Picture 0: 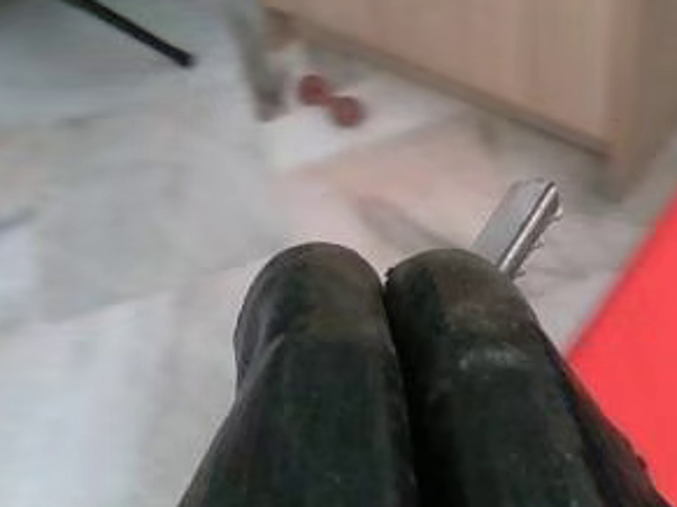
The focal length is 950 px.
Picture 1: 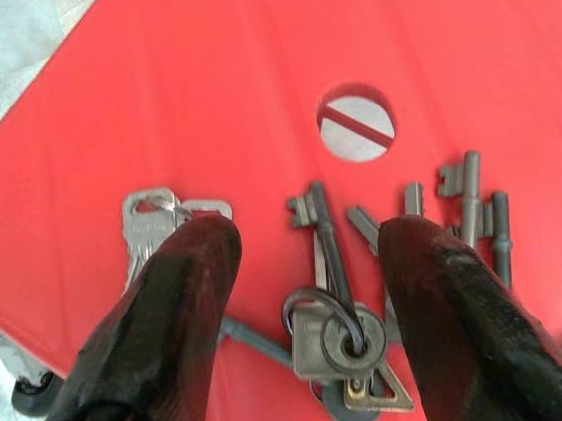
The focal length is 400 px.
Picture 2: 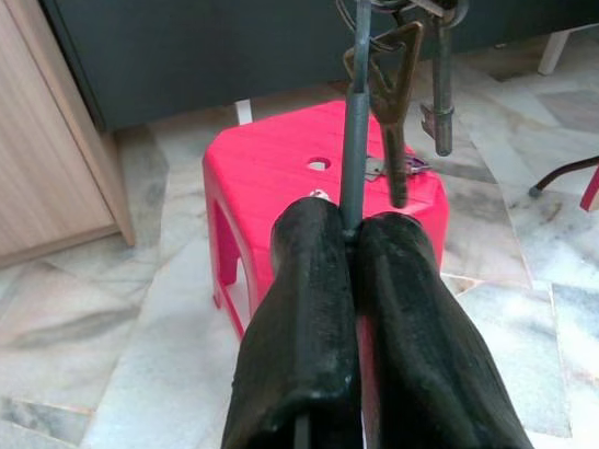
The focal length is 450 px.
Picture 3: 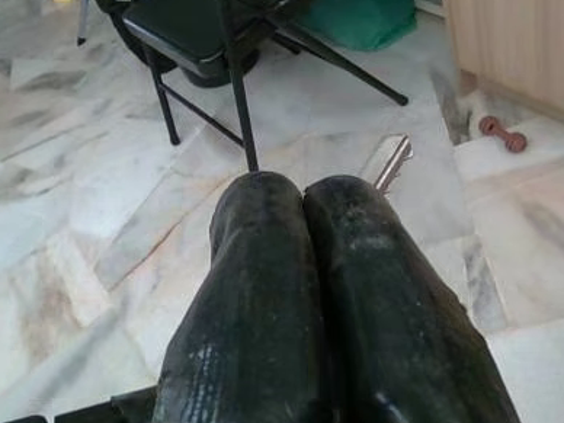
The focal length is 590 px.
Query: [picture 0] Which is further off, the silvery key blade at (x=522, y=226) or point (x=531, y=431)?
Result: the silvery key blade at (x=522, y=226)
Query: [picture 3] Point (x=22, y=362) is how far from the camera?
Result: 1322 mm
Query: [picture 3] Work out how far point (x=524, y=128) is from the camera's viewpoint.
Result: 1221 mm
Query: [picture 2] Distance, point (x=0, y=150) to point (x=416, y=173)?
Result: 742 mm
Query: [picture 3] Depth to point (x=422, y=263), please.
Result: 73 mm
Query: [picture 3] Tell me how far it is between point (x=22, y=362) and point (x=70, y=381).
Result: 158 mm
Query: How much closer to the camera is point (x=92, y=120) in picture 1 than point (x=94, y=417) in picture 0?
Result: 889 mm
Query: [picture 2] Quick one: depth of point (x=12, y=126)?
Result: 793 mm
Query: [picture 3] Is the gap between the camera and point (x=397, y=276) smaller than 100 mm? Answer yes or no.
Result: yes
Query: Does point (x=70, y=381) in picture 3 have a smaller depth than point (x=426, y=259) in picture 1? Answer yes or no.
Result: no
